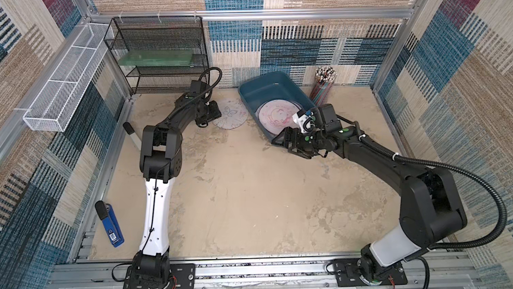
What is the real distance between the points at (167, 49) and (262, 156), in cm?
60.4
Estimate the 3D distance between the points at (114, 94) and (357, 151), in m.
1.031
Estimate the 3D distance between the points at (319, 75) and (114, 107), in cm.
89.7
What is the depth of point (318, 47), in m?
1.113
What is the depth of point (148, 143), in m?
0.652
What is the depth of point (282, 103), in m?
1.110
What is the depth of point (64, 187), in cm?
82.8
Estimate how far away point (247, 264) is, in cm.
78.5
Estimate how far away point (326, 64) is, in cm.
118.6
